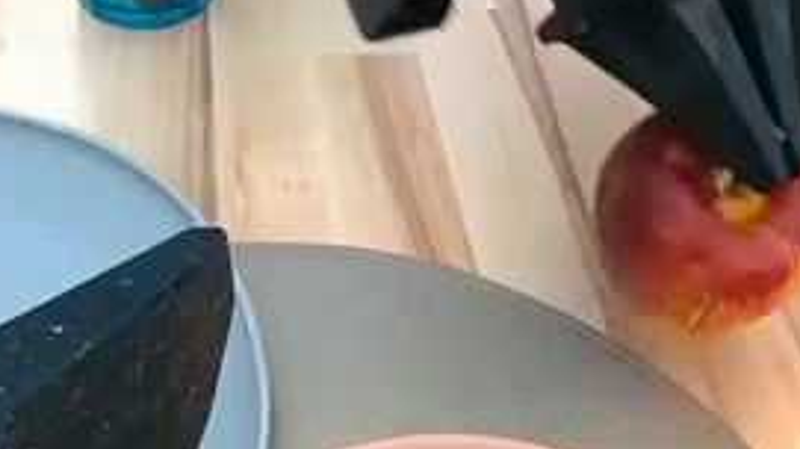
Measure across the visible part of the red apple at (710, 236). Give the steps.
Physical size: about 4.7 cm
Edge pixels: (685, 330), (727, 176)
Apparent size = sqrt((727 - 685)^2 + (330 - 176)^2) = 160 px
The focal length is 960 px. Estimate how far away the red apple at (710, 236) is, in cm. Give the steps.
Depth = focal length * physical size / apparent size = 960 * 4.7 / 160 = 28.2 cm
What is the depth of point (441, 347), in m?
0.332
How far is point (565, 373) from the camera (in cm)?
33.2
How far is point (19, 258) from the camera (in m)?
0.325
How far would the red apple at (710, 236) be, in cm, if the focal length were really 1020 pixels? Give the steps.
Depth = focal length * physical size / apparent size = 1020 * 4.7 / 160 = 30.0 cm
